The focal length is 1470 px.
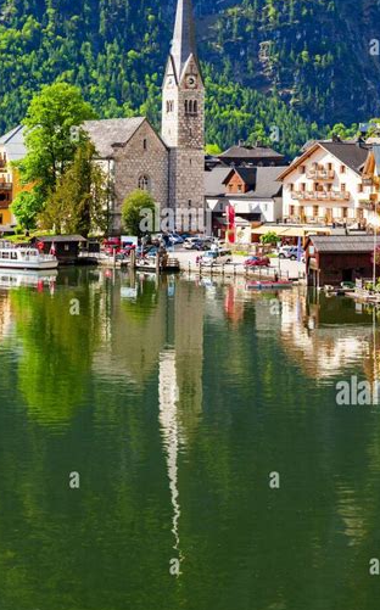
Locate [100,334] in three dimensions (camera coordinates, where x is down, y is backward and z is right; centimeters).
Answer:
(133, -6730, -408)

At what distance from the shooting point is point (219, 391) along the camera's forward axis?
171ft

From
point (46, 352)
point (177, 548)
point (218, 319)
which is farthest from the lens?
point (218, 319)

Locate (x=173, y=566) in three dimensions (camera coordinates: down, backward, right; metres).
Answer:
(5.77, -32.73, -0.36)

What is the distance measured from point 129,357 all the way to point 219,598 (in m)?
29.8

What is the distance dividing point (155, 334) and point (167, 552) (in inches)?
1342

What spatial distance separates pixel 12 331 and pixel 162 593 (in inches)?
1497

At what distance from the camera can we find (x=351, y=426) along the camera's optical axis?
46.4m

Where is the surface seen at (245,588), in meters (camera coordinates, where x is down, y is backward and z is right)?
(6.01, -31.47, 1.17)

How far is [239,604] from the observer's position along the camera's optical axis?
30.6 m

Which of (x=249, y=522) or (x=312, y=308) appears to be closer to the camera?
(x=249, y=522)

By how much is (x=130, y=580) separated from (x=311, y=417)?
1687cm

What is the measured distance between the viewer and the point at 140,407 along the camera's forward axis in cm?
4917

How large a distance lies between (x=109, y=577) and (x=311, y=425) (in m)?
15.6

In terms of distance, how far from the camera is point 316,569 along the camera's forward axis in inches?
1282

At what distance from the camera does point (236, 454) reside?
4245cm

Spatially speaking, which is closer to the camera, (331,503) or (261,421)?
(331,503)

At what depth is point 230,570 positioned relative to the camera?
3249 centimetres

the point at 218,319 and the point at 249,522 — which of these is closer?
the point at 249,522

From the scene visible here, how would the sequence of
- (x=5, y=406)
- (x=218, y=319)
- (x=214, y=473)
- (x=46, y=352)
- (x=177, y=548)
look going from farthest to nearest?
(x=218, y=319) → (x=46, y=352) → (x=5, y=406) → (x=214, y=473) → (x=177, y=548)

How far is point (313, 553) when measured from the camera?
33502 millimetres

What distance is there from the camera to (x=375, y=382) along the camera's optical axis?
5396 cm

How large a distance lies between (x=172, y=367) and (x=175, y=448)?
1468cm
